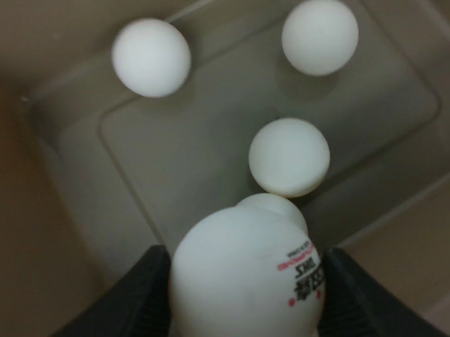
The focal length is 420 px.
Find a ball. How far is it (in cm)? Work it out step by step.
Location: (150, 48)
Edge pixels: (115, 39), (187, 75)
Size in the image = √((187 − 115)² + (75 − 39)²) = 80 px
True size ≈ 3.8 cm
Distance from the camera = focal length × true size / size in the image = 420 × 3.8 / 80 = 19.9 cm
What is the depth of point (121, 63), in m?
0.20
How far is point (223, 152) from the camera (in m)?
0.22
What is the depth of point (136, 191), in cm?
21.8
